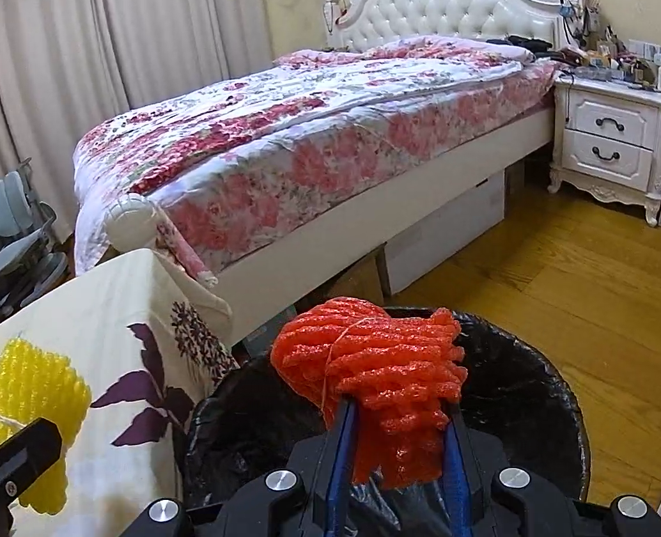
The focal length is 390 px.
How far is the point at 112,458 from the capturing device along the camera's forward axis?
0.614 ft

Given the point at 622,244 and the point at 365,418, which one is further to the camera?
the point at 622,244

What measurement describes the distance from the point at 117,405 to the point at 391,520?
0.704ft

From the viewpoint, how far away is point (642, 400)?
2.277ft

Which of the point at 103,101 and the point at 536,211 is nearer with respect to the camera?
the point at 536,211

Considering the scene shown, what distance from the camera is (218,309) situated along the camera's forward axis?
1.777ft

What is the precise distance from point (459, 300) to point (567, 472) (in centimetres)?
100.2

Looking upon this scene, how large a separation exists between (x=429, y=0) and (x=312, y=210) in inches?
75.52

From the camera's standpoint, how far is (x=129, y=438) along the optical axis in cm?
19.9

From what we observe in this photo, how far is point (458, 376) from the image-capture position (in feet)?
0.346

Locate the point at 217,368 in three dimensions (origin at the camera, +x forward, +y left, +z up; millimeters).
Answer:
(421, 130, -109)

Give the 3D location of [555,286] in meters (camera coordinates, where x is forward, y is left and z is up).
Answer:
(1.109, -0.716, -0.045)

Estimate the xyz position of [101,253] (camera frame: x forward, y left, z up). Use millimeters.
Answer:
(625, 416, 37)

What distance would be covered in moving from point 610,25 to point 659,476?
1.934 meters

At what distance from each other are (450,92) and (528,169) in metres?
0.919

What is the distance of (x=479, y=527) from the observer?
0.193ft

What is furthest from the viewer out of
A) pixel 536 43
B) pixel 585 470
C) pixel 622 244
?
pixel 536 43

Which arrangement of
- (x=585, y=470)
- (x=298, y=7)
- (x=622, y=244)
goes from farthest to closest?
1. (x=298, y=7)
2. (x=622, y=244)
3. (x=585, y=470)

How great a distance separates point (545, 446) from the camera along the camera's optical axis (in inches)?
8.93

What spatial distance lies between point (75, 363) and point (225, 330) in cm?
29.2

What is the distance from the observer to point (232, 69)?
288.2 cm

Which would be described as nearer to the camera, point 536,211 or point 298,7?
point 536,211

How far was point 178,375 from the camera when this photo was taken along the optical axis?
31.3 cm
